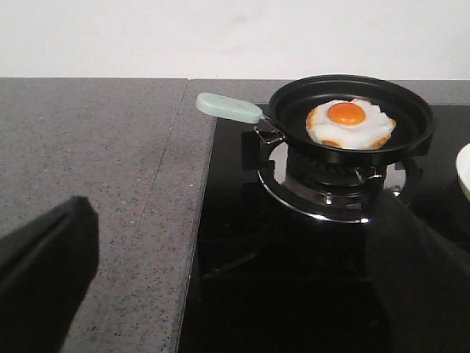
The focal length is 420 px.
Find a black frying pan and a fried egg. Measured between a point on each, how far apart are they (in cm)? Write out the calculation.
Black frying pan: pixel (291, 102), depth ≈ 48.6 cm
Fried egg: pixel (356, 123), depth ≈ 43.2 cm
Difference in the image plane ≈ 6.6 cm
Depth difference = 48.6 - 43.2 = 5.4 cm
Distance = sqrt(difference in the image plane^2 + depth difference^2) = sqrt(6.6^2 + 5.4^2) = 8.5 cm
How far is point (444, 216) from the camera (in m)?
0.421
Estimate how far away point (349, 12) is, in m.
0.652
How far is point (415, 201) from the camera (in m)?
0.441
